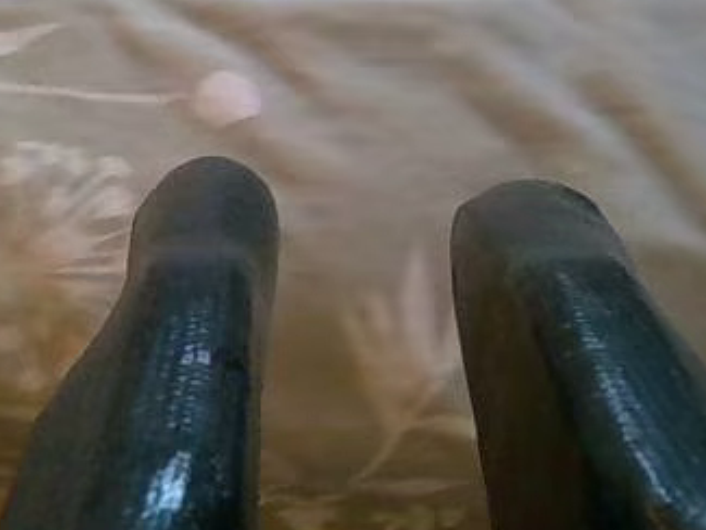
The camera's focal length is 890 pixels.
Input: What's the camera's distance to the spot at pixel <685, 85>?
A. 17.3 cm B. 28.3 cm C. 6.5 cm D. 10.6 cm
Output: B
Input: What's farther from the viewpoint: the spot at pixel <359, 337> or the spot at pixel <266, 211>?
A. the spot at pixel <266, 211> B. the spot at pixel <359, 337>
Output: B
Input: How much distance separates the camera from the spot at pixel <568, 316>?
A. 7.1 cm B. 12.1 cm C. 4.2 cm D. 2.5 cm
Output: A
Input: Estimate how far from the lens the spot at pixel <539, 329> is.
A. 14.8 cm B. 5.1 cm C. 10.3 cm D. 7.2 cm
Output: D
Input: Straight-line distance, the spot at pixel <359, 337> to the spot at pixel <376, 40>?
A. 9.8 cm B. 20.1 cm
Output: A
